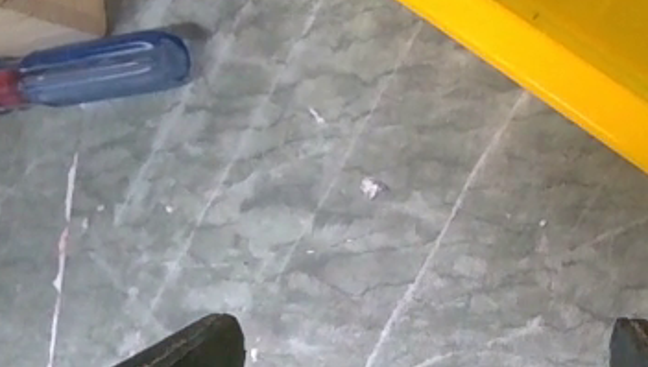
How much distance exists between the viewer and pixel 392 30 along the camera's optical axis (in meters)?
0.252

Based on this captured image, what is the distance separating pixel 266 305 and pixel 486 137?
92 mm

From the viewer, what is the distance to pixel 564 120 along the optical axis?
0.225 m

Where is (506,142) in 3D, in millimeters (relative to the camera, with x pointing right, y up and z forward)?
(54, 12, 233)

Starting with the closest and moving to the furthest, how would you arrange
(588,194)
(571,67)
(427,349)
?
(571,67) → (588,194) → (427,349)

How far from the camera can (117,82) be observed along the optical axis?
0.938 ft

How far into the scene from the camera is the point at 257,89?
0.273m

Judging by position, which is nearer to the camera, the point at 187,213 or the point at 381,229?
the point at 381,229

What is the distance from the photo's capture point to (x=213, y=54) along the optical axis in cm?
28.2

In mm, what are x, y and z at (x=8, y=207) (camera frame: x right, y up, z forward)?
(-116, -10, 321)

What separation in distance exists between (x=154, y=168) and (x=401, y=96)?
0.095 m

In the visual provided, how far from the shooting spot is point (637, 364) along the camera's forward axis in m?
0.118

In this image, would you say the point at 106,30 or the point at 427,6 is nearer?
the point at 427,6

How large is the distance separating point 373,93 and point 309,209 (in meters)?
0.043

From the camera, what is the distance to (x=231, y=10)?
0.916 feet

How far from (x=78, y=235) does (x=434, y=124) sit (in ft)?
0.460

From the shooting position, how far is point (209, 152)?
281mm

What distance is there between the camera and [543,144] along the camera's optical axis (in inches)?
8.97

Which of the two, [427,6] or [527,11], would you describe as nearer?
[427,6]

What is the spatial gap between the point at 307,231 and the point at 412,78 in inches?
2.35

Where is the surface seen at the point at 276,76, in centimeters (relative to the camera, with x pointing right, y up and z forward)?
(-1.4, 3.5, 27.0)

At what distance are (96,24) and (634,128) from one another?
0.205 metres

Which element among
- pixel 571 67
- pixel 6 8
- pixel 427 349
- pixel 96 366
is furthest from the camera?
pixel 96 366
